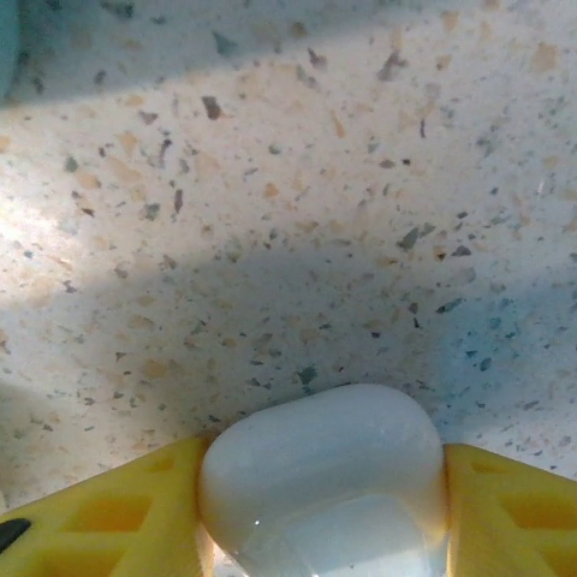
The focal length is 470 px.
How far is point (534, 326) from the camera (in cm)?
8.8
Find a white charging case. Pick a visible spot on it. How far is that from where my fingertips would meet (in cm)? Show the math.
Where the fingertips would meet: pixel (327, 468), depth ≈ 9.3 cm
White charging case: pixel (325, 469), depth ≈ 7.7 cm
Forward = object depth − fingertip depth = 7.7 − 9.3 = -1.6 cm
Right of the fingertips ≈ -0.1 cm
Down from the fingertips ≈ -0.6 cm
Straight-line distance = √(forward² + right² + down²) = √((-1.6)² + (-0.1)² + (-0.6)²) = 1.7 cm
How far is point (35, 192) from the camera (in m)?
0.061
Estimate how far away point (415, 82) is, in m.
0.060
